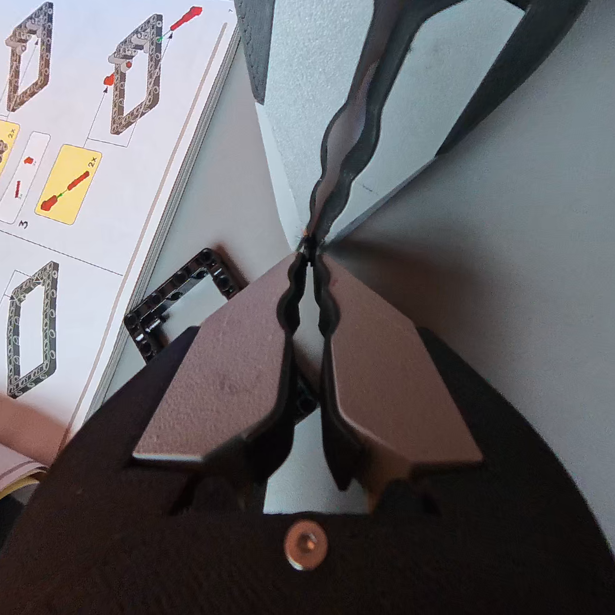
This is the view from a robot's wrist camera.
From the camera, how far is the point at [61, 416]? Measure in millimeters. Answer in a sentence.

The camera's distance to the point at [61, 416] comes out to 179 millimetres.

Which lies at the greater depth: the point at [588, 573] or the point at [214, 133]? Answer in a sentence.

In terms of distance to the camera, between the point at [588, 573] and the point at [214, 133] the larger belongs to the point at [214, 133].

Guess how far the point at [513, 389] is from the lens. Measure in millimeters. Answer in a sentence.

The depth of the point at [513, 389] is 135 millimetres.

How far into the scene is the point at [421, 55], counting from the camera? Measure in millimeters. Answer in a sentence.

The distance from the camera to the point at [421, 55] is 95 millimetres.

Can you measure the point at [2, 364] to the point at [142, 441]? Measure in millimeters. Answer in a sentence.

Going straight from the point at [2, 364] to the point at [142, 441] covers 178 millimetres.

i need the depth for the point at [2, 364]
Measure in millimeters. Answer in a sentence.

From the lens, the point at [2, 364] is about 192 millimetres away.

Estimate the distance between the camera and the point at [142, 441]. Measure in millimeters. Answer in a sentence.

Along the camera's viewing axis, the point at [142, 441] is 69 millimetres out.

